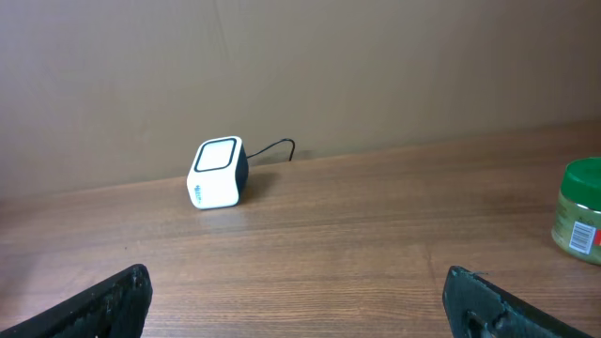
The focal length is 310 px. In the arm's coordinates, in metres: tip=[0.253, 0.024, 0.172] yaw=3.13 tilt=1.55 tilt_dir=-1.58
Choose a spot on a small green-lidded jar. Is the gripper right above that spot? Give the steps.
Small green-lidded jar: pixel (577, 229)
Where the gripper would land: below the picture
Gap right in the picture: about 0.236 m
Gap up in the picture: about 0.163 m
Picture right, in the arm's axes = (cos(yaw), sin(yaw)) = (cos(3.13), sin(3.13)) = (-1.000, 0.012)
Picture up, in the arm's axes = (-sin(yaw), cos(yaw)) = (-0.012, -1.000)
Move = gap right * picture right + gap up * picture up = 0.236 * (-1.000, 0.012) + 0.163 * (-0.012, -1.000) = (-0.238, -0.160) m
Goal = tip + move = (0.253, 0.024) + (-0.238, -0.160) = (0.015, -0.136) m
Length of the move = sqrt((-0.238)^2 + (-0.160)^2) = 0.287 m
Lined up (within 0.02 m)? 0.287 >= 0.02, so no
